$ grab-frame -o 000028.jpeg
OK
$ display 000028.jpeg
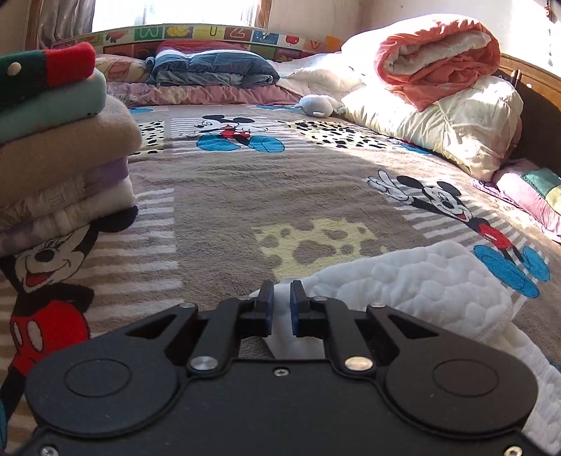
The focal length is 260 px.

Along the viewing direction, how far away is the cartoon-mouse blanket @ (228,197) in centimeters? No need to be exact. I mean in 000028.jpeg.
32 centimeters.
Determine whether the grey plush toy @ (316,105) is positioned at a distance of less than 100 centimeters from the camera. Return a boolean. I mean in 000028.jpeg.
True
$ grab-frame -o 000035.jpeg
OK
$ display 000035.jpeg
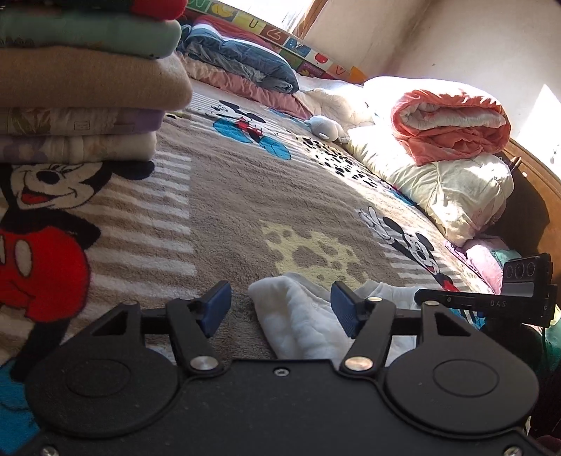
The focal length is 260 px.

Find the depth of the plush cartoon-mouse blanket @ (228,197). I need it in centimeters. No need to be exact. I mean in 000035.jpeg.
29 centimeters.
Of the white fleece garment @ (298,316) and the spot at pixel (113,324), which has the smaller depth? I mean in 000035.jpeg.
The spot at pixel (113,324).
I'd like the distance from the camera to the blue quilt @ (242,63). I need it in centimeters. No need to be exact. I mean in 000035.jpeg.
93 centimeters.
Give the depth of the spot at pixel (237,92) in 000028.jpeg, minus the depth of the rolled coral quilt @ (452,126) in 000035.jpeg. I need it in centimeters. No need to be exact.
22 centimeters.
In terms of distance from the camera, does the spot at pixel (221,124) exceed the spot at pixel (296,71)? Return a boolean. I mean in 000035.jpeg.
False
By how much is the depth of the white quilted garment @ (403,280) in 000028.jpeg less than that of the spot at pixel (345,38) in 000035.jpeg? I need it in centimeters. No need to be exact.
121 centimeters.
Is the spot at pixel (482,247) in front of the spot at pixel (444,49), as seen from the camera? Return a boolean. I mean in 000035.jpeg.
True
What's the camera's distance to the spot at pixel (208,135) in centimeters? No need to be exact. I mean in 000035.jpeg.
43 centimeters.
